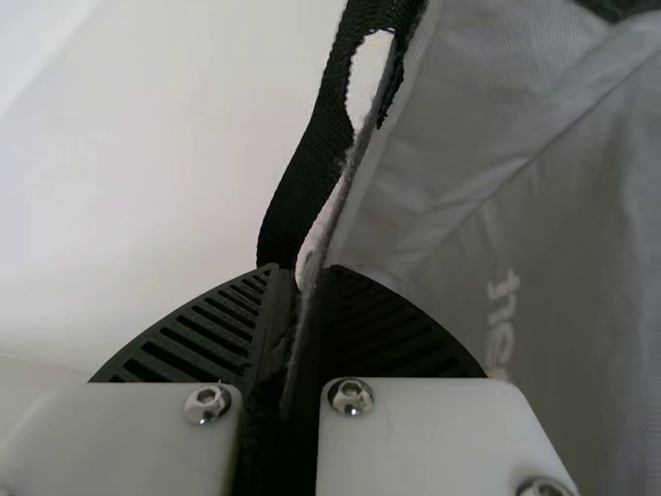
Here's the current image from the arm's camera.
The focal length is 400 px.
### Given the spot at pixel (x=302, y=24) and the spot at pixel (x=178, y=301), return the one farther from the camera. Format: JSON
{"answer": "spot at pixel (x=178, y=301)"}

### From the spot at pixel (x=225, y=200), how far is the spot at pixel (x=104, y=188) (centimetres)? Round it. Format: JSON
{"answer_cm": 12}

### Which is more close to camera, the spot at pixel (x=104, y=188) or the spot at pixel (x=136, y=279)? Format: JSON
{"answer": "spot at pixel (x=104, y=188)"}

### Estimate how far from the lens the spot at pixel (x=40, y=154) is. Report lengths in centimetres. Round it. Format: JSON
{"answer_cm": 38}

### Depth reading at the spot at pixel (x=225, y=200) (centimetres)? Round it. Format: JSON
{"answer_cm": 46}

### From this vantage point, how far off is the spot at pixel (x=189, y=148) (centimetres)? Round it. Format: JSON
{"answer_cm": 40}

